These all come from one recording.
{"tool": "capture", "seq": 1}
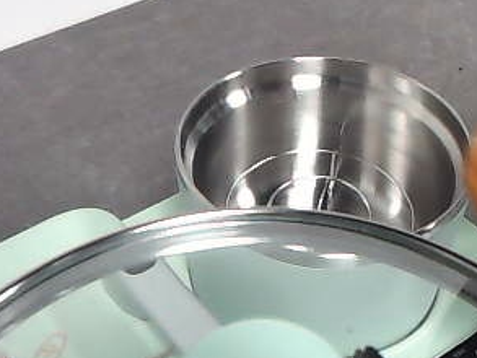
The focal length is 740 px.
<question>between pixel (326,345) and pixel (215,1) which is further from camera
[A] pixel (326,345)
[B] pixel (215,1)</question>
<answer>[B] pixel (215,1)</answer>
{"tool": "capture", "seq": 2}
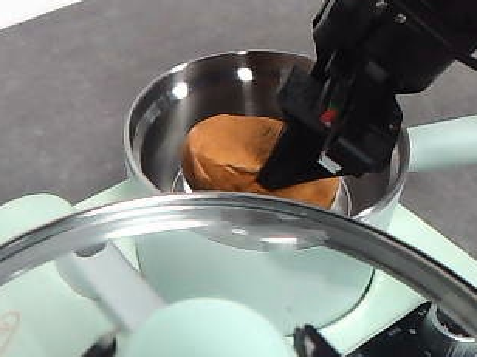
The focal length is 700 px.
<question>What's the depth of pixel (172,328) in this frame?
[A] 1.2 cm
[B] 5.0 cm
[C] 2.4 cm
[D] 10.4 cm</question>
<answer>[D] 10.4 cm</answer>
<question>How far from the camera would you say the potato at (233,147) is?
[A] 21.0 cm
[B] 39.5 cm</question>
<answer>[B] 39.5 cm</answer>
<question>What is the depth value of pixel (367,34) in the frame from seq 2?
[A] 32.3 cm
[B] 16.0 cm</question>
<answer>[A] 32.3 cm</answer>
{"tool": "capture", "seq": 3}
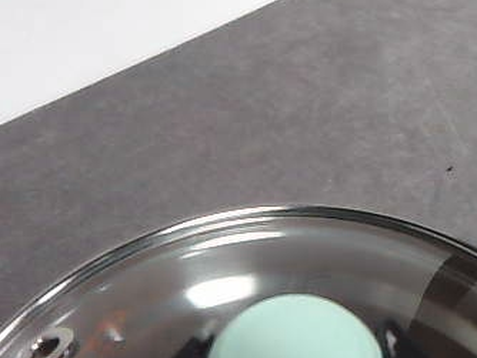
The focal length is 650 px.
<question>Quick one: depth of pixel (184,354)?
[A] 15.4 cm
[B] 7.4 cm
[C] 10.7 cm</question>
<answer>[C] 10.7 cm</answer>
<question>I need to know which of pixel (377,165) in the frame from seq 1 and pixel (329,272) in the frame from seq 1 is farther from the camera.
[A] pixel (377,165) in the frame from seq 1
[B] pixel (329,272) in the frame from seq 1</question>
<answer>[A] pixel (377,165) in the frame from seq 1</answer>
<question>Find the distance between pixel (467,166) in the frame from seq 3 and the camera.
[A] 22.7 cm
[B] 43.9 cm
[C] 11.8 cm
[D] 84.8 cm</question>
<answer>[B] 43.9 cm</answer>
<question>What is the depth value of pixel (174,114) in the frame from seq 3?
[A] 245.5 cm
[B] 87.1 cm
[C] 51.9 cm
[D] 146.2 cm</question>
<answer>[C] 51.9 cm</answer>
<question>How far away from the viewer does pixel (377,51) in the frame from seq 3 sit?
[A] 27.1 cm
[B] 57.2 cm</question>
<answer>[B] 57.2 cm</answer>
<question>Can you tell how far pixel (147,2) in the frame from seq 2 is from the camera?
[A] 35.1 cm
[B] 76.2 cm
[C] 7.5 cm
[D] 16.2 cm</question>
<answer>[B] 76.2 cm</answer>
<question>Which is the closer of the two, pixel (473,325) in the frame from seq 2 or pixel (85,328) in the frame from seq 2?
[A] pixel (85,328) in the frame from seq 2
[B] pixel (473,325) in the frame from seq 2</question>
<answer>[B] pixel (473,325) in the frame from seq 2</answer>
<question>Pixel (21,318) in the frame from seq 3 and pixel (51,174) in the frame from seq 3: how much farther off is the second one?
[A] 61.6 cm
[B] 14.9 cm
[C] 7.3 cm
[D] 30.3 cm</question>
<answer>[D] 30.3 cm</answer>
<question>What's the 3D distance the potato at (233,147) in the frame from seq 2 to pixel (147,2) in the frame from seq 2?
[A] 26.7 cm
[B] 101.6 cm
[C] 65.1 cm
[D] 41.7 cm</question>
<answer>[D] 41.7 cm</answer>
